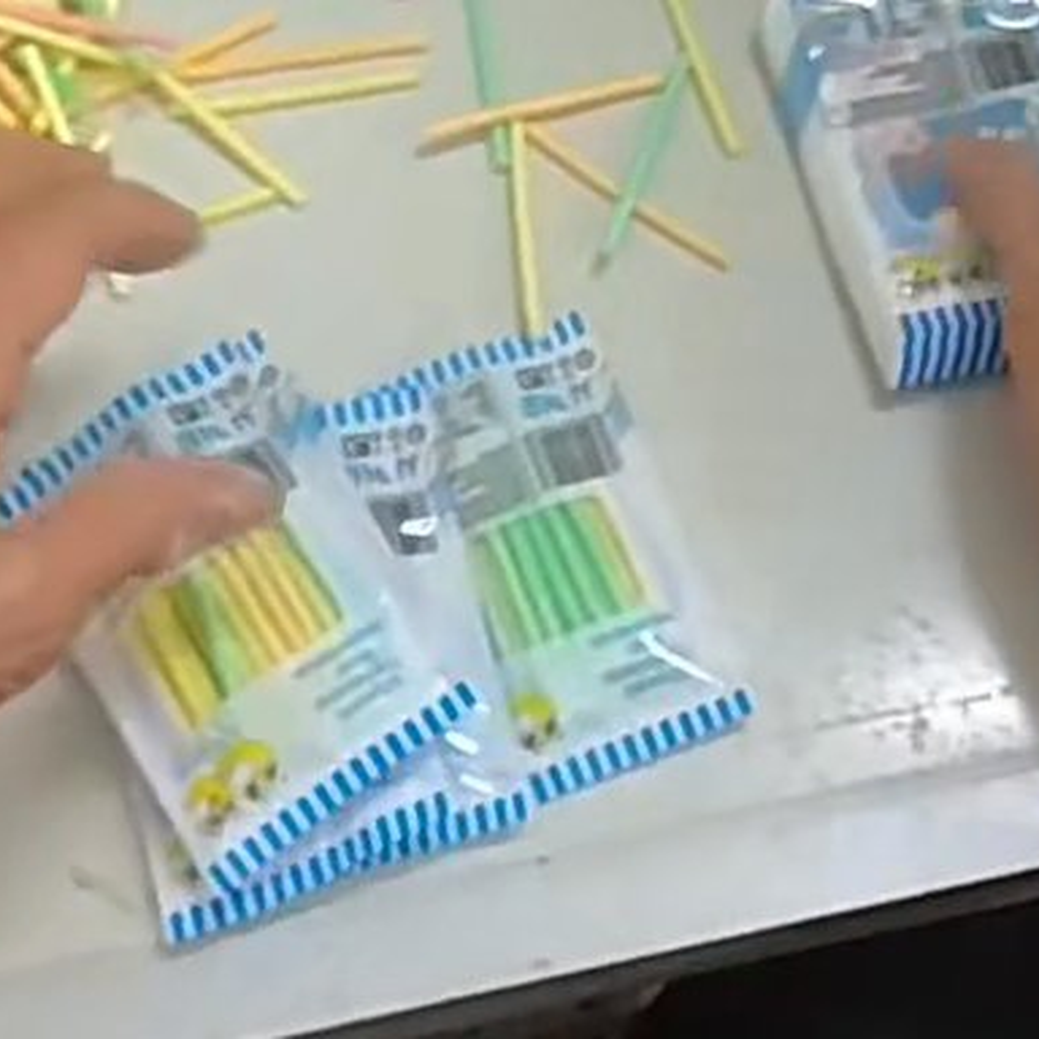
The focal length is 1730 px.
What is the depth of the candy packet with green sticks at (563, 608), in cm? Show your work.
Endpoints: (431, 360), (611, 781)
Actual size ≈ 10.2 cm
Size in the image = √((611 - 431)² + (781 - 360)²) = 458 px
Depth = focal length · actual size / size in the image = 1730 · 10.2 / 458 = 38.5 cm
